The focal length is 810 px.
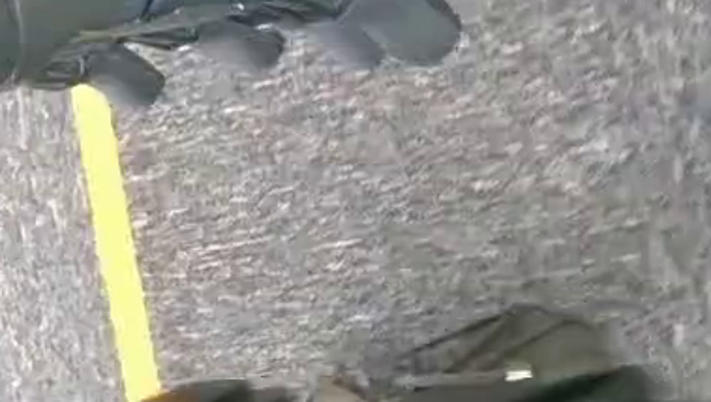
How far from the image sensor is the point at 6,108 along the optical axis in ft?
2.231

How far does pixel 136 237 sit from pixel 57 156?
0.101 m

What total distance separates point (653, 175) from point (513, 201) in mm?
86

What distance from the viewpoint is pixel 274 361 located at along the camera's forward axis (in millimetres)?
600

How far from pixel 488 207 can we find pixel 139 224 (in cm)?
27.8

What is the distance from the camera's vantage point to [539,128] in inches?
20.91

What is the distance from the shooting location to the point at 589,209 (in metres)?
0.522

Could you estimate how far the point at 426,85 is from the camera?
0.555 meters

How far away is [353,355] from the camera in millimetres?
578

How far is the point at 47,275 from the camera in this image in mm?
674

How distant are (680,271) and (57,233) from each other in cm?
47.8

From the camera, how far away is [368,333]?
574 millimetres

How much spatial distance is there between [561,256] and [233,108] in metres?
0.258

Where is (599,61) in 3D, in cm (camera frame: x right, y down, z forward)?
(15.0, -8.6, 51.8)

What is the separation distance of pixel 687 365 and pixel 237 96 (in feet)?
1.165

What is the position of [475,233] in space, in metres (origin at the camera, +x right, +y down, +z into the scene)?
(0.079, 0.023, 0.546)

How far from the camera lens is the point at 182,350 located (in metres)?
0.627

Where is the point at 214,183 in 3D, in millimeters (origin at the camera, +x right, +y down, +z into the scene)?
(-108, -13, 613)
